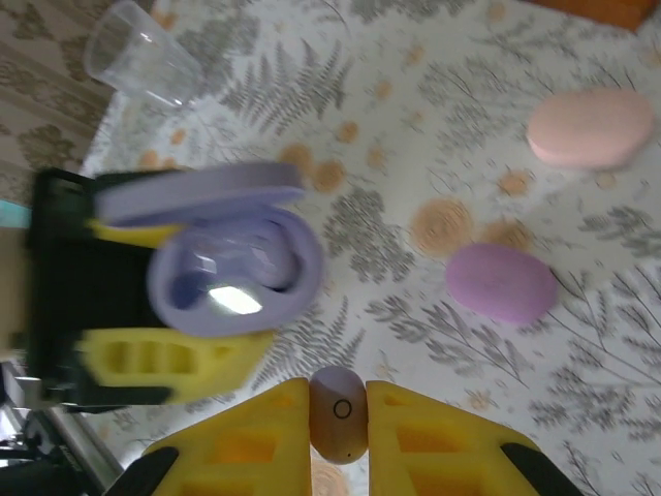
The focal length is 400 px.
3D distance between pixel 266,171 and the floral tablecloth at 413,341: 19.2 centimetres
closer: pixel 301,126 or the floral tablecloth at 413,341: The floral tablecloth at 413,341
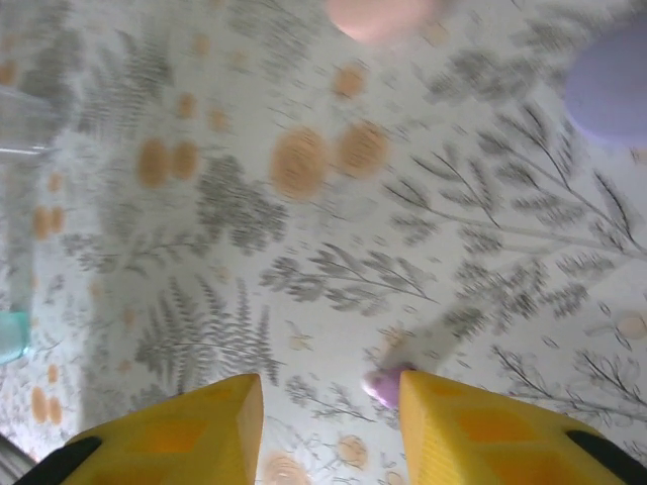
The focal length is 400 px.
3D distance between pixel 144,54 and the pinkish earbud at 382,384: 31.0 centimetres
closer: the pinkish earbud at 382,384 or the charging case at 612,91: The charging case
